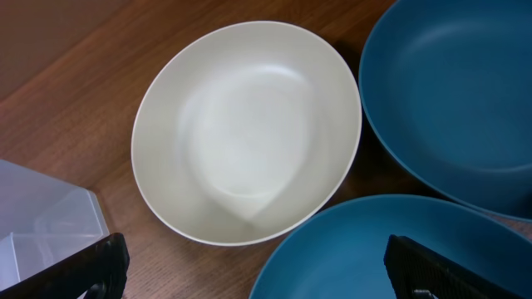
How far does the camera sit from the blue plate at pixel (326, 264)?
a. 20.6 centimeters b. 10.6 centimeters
a

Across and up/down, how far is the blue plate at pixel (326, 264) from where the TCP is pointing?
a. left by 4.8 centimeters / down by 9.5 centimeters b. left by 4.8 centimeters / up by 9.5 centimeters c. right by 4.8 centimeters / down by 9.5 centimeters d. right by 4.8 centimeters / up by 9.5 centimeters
c

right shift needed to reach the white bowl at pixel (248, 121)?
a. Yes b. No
b

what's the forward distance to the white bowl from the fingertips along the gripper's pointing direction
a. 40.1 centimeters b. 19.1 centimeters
b

